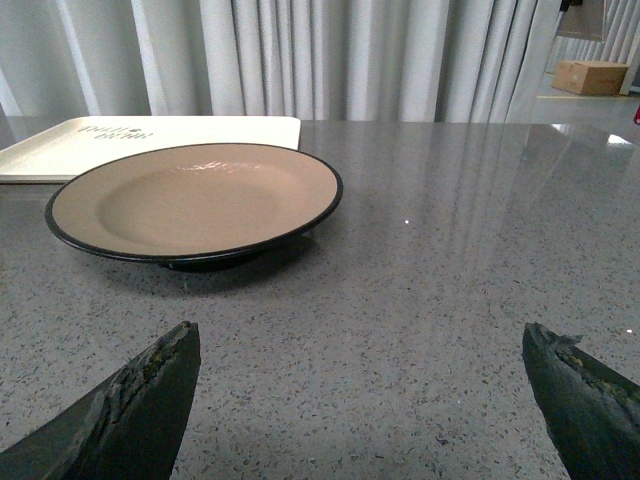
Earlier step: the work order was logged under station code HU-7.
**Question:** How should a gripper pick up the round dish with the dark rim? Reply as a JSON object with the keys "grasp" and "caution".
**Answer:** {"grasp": "pinch the rim with one finger inside and one underneath", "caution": "keep it level and lift slowly so it doesn't tip or slip"}

**Question:** How far away does the wide shallow taupe-brown plate seen at (x=195, y=195) sit from the point where this was shot?
**Answer:** 14.7 inches.

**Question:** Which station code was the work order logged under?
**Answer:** The work order was logged under station code HU-7.

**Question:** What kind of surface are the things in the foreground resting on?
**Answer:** A shiny, speckled grey tabletop

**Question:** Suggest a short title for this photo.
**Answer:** Dish on a speckled tabletop

